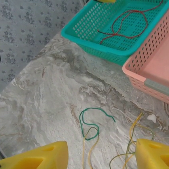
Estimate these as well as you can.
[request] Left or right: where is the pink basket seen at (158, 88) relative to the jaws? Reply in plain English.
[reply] With respect to the fingers, the pink basket seen at (158, 88) is located on the right.
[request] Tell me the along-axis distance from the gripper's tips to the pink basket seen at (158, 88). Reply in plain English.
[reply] The pink basket seen at (158, 88) lies ahead of the gripper tips, along the gripper axis, by 19.9 cm.
